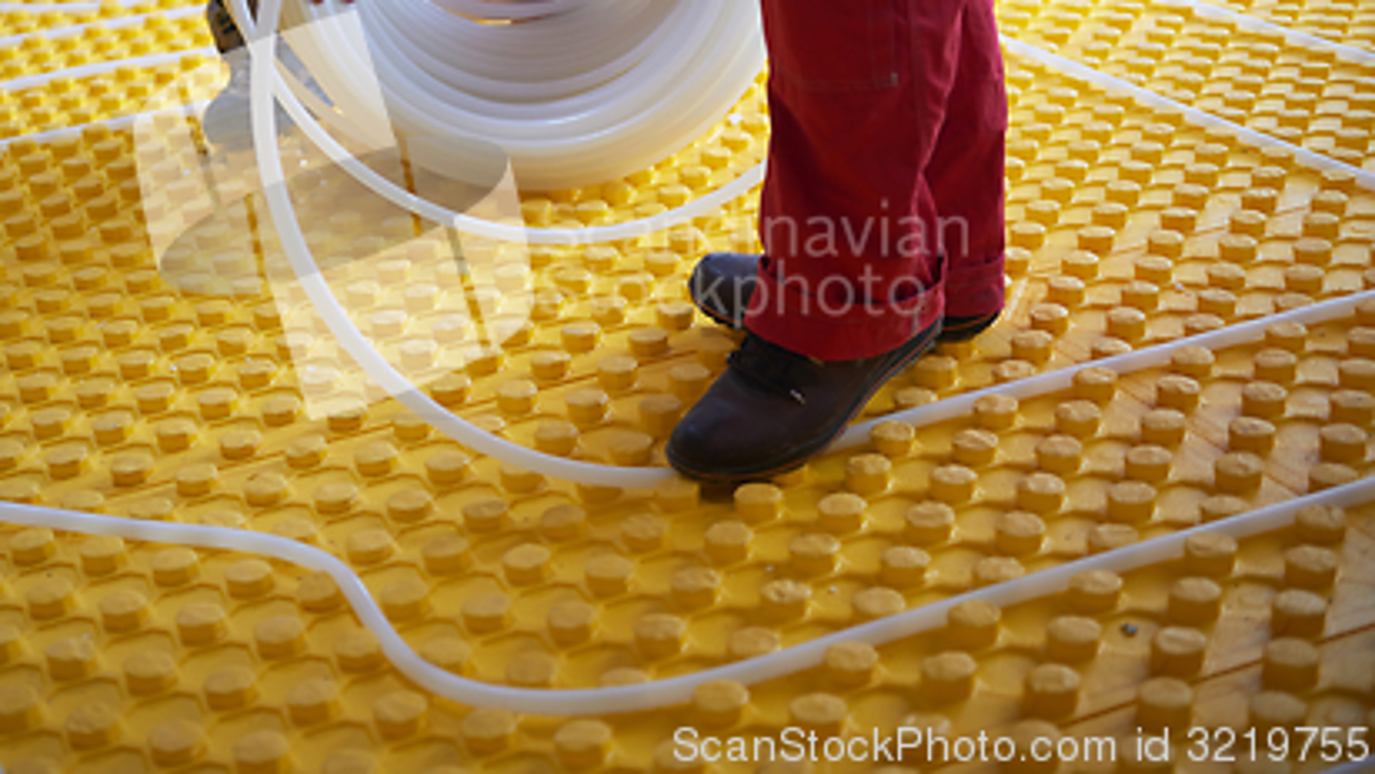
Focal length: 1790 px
<question>From this photo, how wide is the brown work shoe located at column 779, row 408?</question>
<answer>About 0.4 ft.</answer>
<question>From where this photo was taken, how far away is the brown work shoe located at column 779, row 408?</question>
<answer>I'd say 4.8 ft.</answer>
<question>I want to know how far the shoe sole located at column 812, row 445 is from the camera.</question>
<answer>The shoe sole located at column 812, row 445 sits about 4.8 ft away.</answer>
